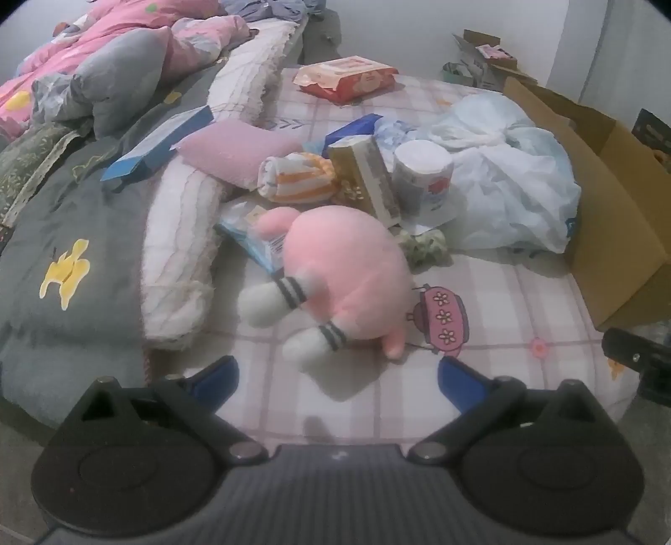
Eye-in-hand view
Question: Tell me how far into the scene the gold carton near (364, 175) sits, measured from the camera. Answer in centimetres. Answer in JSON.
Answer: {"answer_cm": 21.9}

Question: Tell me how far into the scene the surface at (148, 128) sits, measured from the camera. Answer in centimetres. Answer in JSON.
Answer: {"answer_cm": 36.4}

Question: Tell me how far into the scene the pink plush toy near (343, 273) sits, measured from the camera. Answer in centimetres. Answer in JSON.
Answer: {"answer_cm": 17.9}

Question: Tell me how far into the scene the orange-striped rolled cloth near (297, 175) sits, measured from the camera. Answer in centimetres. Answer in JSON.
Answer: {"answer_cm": 23.8}

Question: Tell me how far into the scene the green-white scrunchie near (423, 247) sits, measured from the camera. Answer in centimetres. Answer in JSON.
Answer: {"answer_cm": 25.6}

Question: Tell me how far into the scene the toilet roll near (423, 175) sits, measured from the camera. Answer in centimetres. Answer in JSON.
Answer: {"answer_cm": 22.7}

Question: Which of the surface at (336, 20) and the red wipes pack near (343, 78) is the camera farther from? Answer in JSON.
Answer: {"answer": "surface at (336, 20)"}

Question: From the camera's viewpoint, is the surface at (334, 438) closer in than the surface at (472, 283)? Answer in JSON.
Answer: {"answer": true}

